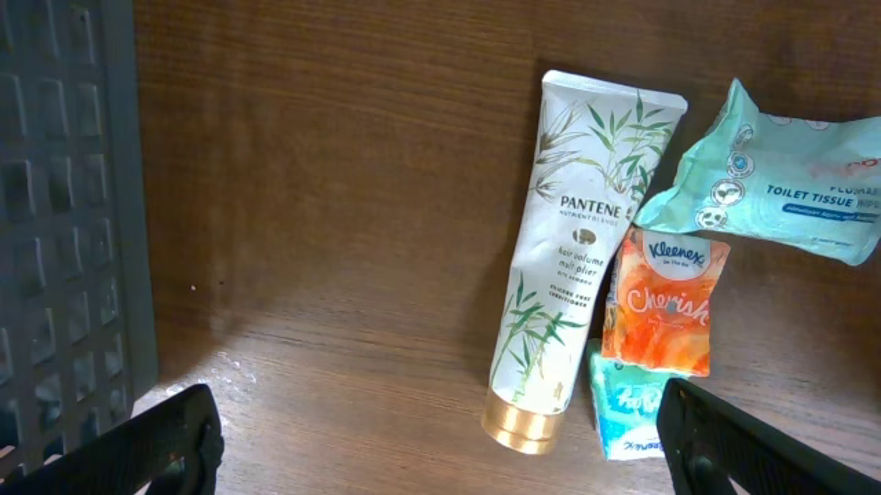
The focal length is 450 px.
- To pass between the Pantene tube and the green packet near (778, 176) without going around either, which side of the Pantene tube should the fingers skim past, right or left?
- right
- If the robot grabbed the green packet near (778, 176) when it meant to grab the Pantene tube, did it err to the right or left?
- right
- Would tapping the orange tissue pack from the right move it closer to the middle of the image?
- yes
